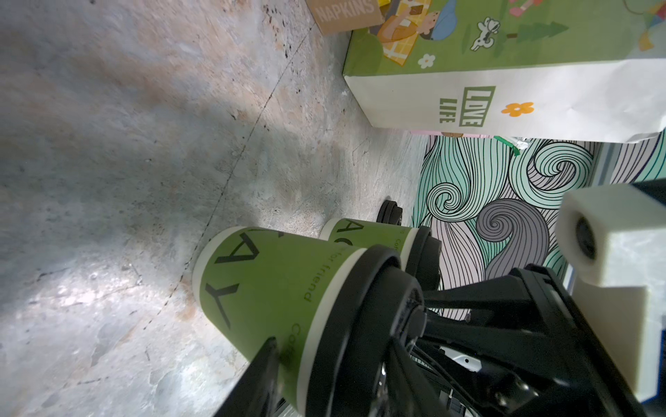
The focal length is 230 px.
[INFO] Aim at the white paper bag near <540, 101> image vertical direction: Up.
[INFO] left/right shift for the white paper bag near <540, 101>: 19 centimetres right.
[INFO] forward gap from fingertips along the tool axis to the white paper bag near <540, 101>: 16 centimetres.
